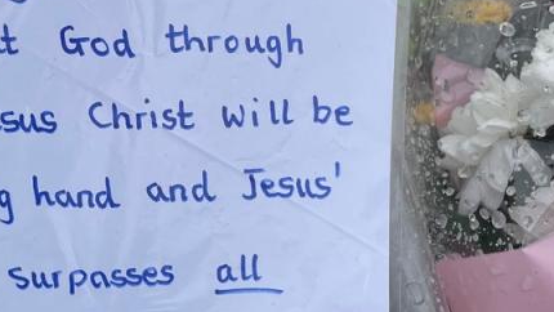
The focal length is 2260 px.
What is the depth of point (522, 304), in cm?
72.4
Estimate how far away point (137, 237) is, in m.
0.717
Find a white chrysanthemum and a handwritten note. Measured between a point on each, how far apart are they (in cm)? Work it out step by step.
White chrysanthemum: at (488, 142), depth: about 73.6 cm
Handwritten note: at (53, 134), depth: about 71.2 cm
Offset across the image: about 14.2 cm
Depth offset = 73.6 - 71.2 = 2.4 cm
Distance = sqrt(offset across the image^2 + depth offset^2) = sqrt(14.2^2 + 2.4^2) = 14.4 cm
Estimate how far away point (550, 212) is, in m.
0.729
